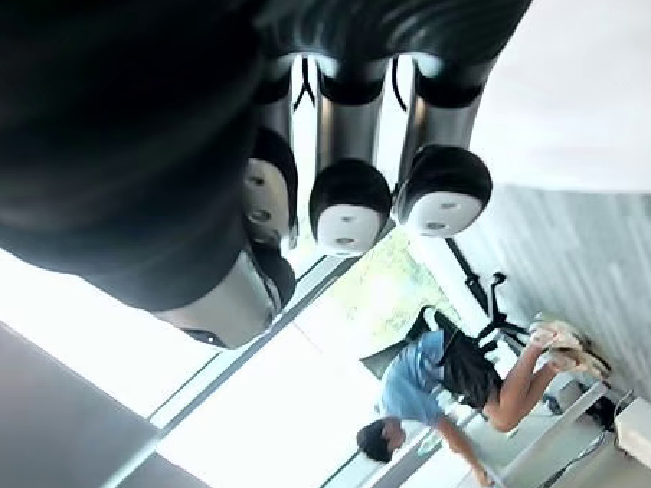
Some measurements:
- the surface at 522,2 depth (from camera): 0.08 meters.
- Distance (the surface at 187,147, the surface at 274,104): 0.05 meters.
- the surface at 334,36 depth from viewpoint: 0.08 meters.
- lens-to-surface at 3,459 distance: 1.79 meters.
- the surface at 111,256 distance from viewpoint: 0.07 meters.
- the surface at 187,147 z-depth: 0.06 meters.
